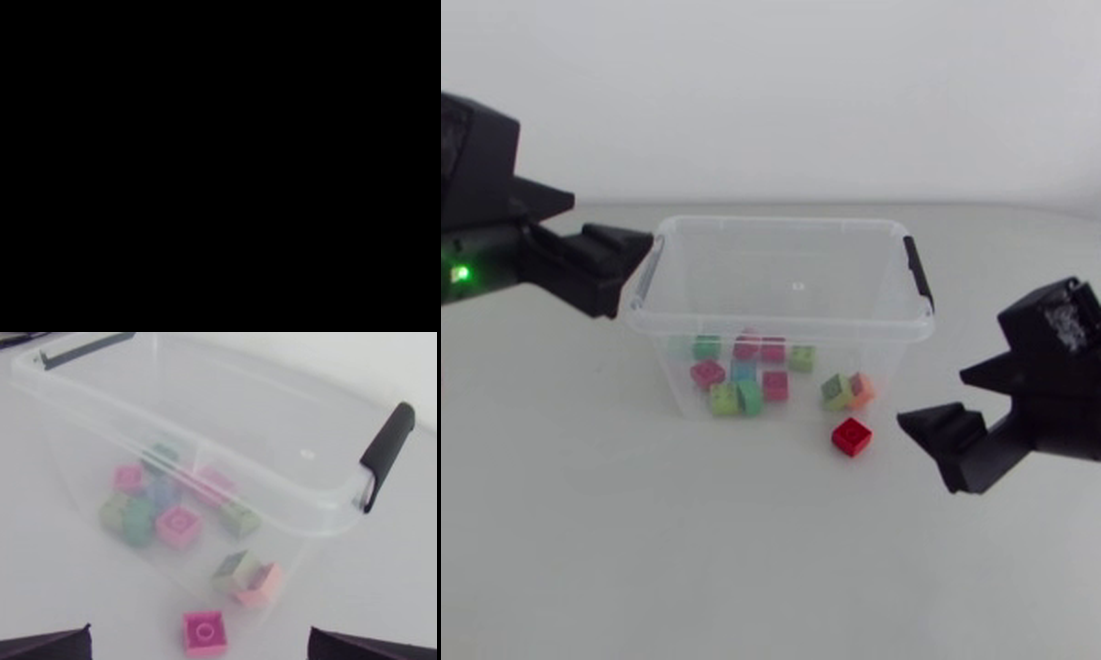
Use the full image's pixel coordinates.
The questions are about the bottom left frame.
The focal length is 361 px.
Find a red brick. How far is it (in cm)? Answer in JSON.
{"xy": [206, 635], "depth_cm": 27.9}
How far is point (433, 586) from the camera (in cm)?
33.4
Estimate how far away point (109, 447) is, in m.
0.232
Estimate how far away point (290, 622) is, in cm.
30.4
